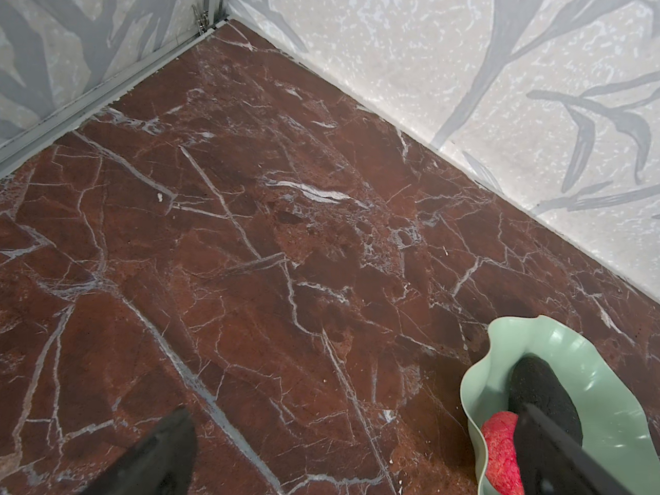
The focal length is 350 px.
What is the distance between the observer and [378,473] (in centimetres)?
29.1

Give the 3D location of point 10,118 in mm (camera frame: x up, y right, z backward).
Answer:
(116, -302, -346)

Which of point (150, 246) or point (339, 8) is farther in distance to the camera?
point (339, 8)

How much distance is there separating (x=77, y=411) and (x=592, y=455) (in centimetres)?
46.0

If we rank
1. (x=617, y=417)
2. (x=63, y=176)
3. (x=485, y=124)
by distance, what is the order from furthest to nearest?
(x=485, y=124)
(x=617, y=417)
(x=63, y=176)

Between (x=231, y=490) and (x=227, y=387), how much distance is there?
0.208 feet

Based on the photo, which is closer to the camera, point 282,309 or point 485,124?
point 282,309

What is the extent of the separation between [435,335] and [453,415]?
0.073m

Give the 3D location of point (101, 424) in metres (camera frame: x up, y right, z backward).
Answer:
(-0.109, -0.151, -0.248)

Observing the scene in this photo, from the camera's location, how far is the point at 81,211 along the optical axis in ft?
0.994

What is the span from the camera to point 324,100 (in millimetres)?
477

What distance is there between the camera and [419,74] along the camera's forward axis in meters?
0.483

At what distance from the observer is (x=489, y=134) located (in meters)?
0.505

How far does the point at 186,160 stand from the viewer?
0.359 m

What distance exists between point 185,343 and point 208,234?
0.094m

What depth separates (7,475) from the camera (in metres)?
0.224

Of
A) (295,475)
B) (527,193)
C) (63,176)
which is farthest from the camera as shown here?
(527,193)

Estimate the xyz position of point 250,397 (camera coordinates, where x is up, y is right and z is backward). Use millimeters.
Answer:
(-110, -61, -285)

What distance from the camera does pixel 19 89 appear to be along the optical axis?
1.111ft

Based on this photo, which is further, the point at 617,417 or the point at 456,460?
the point at 617,417

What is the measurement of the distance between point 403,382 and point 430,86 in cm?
38.5

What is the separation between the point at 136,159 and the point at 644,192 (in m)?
0.667

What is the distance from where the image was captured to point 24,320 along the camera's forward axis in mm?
259
